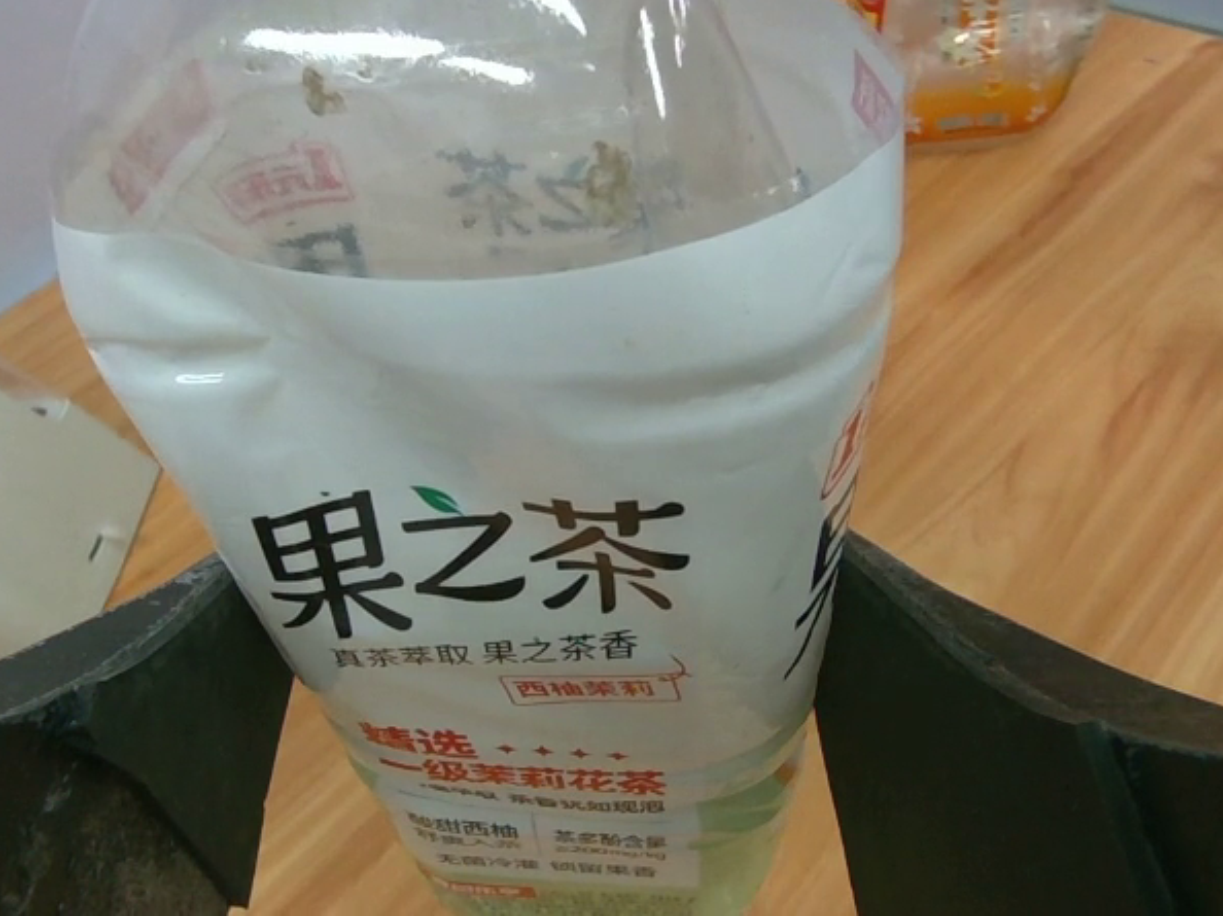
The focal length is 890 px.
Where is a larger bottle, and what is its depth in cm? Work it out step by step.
Pixel: (501, 445)
Opposite edges: (134, 421), (865, 421)
Apparent span = 865 - 134 = 731 px
True span ≈ 7.2 cm
Distance from the camera = focal length · true span / apparent span = 890 · 7.2 / 731 = 8.8 cm
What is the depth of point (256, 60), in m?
0.078
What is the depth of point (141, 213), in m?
0.077
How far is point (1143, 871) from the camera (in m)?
0.063
